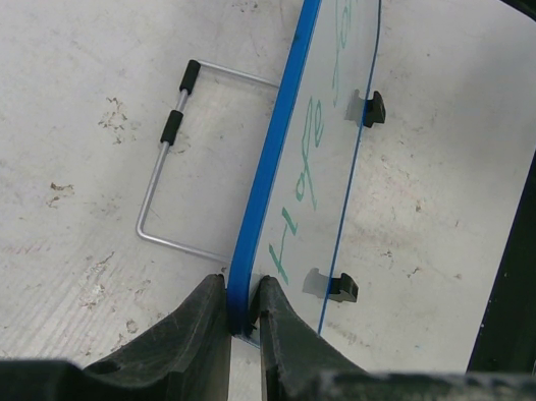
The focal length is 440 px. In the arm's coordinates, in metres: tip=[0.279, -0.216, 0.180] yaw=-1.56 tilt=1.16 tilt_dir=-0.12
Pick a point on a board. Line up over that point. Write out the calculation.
Board: at (287, 239)
Where the gripper would land: (176, 318)
Gap right in the picture ≈ 0.017 m
Gap up in the picture ≈ 0.019 m
Picture right, in the arm's axes = (cos(yaw), sin(yaw)) = (cos(-1.56), sin(-1.56)) = (0.011, -1.000)
Picture up, in the arm's axes = (-sin(yaw), cos(yaw)) = (1.000, 0.011)
Move = gap right × picture right + gap up × picture up = 0.017 × (0.011, -1.000) + 0.019 × (1.000, 0.011) = (0.019, -0.017) m
Goal = tip + move = (0.279, -0.216) + (0.019, -0.017) = (0.298, -0.233) m
Length of the move = √(0.019² + (-0.017)²) = 0.025 m
Already lined up (within 0.02 m)? 0.025 ≥ 0.02, so no
